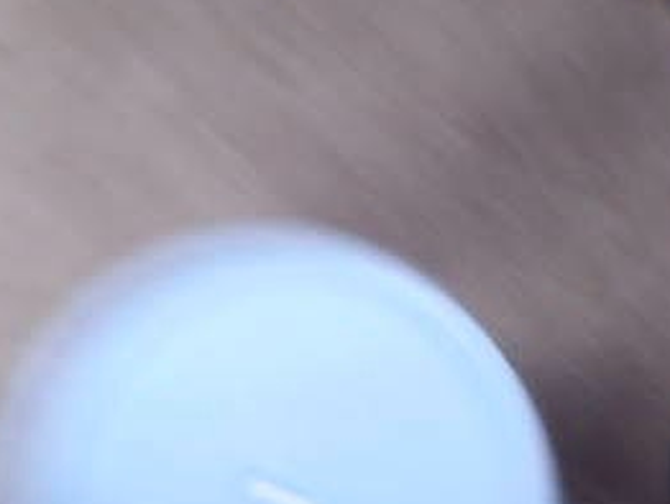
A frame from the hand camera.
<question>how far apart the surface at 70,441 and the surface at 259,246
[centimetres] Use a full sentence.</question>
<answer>The distance separating the surface at 70,441 and the surface at 259,246 is roughly 2.9 centimetres.</answer>
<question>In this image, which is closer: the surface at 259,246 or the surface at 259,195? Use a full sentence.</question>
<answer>When the surface at 259,246 and the surface at 259,195 are compared by distance to the camera, the closer is the surface at 259,246.</answer>
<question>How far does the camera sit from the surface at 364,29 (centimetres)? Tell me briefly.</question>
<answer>The camera depth at the surface at 364,29 is 26.4 centimetres.</answer>
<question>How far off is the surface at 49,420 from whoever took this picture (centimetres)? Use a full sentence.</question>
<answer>From where the picture was taken, the surface at 49,420 is about 11.9 centimetres away.</answer>
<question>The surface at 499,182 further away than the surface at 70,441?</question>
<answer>yes</answer>
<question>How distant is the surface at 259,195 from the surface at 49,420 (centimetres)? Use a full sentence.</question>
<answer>Taking depth into account, the surface at 49,420 and the surface at 259,195 are 13.4 centimetres apart.</answer>
